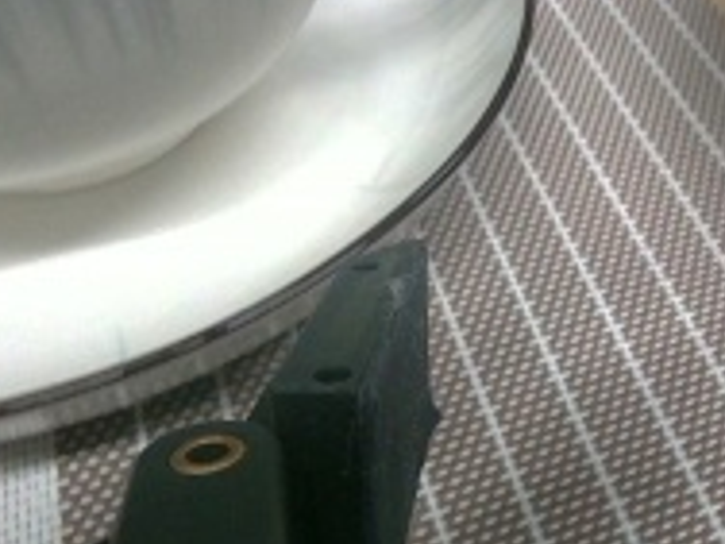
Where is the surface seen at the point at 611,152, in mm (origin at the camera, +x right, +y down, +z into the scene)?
(50, -24, 162)

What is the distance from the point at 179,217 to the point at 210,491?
0.312ft

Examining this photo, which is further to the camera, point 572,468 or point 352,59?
point 352,59

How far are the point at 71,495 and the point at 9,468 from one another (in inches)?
0.42

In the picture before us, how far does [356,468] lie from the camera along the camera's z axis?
0.07 m

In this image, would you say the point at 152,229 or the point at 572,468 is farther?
the point at 152,229

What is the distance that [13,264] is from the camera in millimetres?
147

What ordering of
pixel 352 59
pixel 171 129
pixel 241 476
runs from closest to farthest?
pixel 241 476 → pixel 171 129 → pixel 352 59

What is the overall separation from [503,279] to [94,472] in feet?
0.23

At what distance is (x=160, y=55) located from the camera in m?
0.11

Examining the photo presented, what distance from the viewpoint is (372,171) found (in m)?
0.15

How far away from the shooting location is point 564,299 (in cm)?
14.1

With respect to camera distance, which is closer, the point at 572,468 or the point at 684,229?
the point at 572,468

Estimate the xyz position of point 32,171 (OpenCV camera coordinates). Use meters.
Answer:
(-0.043, -0.013, 0.120)

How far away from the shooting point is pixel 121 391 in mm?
111

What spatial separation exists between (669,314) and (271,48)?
77 mm

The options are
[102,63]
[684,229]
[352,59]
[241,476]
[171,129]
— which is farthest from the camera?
[352,59]

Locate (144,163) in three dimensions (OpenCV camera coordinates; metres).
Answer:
(-0.036, -0.018, 0.152)

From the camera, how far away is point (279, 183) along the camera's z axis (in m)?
0.15

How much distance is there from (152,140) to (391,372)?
65mm

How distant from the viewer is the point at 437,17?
16.8 centimetres

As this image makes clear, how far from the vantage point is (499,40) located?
0.467 ft

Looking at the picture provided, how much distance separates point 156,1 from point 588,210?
85 millimetres
